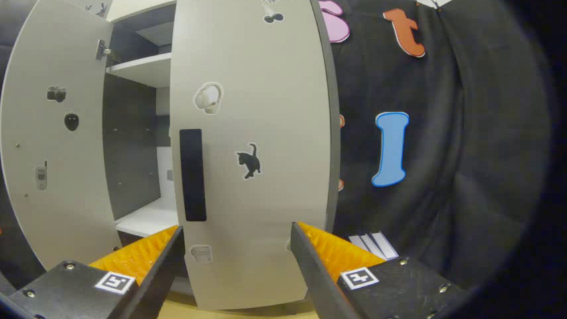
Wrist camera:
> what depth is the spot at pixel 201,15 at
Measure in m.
It's about 0.27 meters away.
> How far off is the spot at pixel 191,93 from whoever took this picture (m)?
Approximately 0.29 meters.
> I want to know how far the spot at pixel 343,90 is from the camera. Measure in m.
About 0.71 meters.
